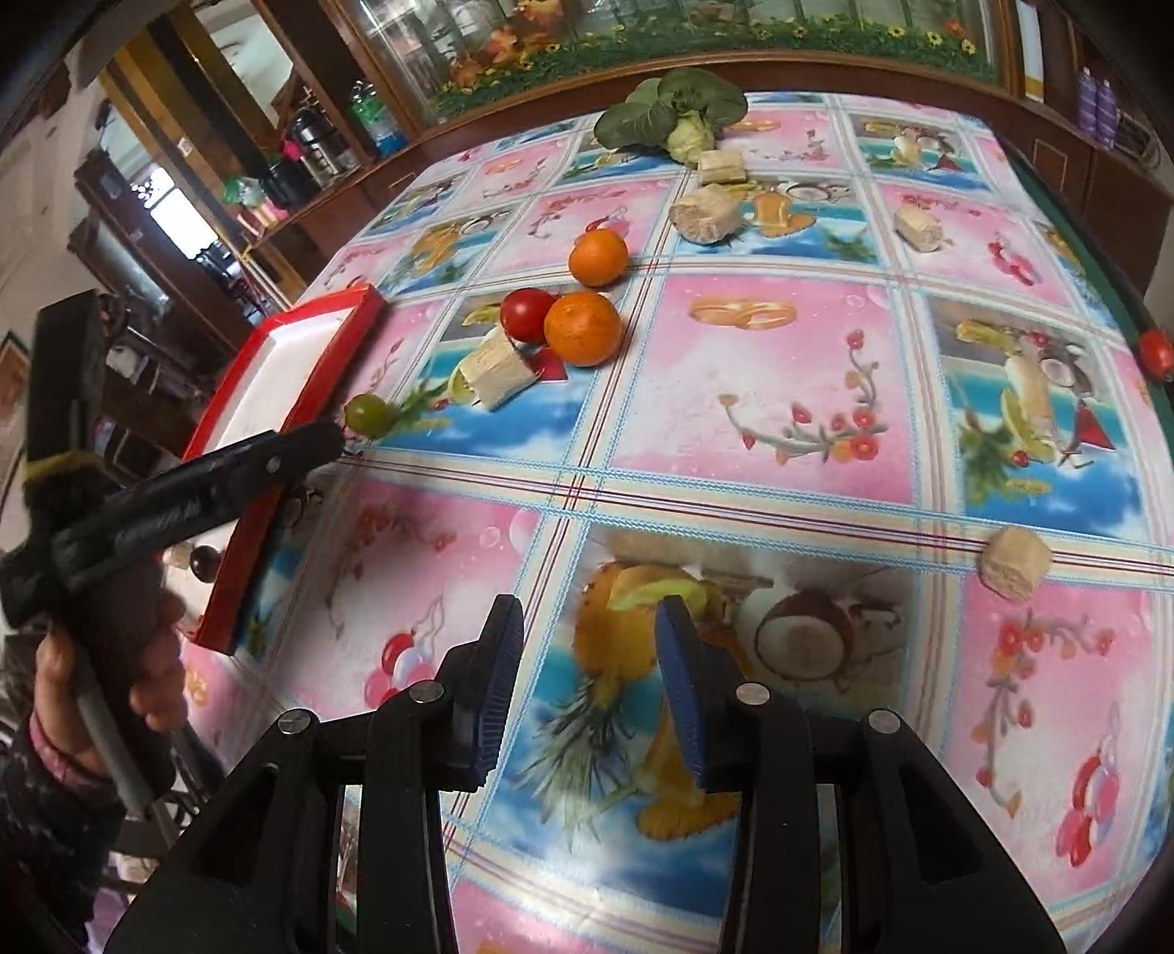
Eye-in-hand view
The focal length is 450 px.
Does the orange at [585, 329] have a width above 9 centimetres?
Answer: no
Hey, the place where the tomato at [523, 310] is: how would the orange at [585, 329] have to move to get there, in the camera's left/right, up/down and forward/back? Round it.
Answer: 3 centimetres left; 2 centimetres up; 2 centimetres forward
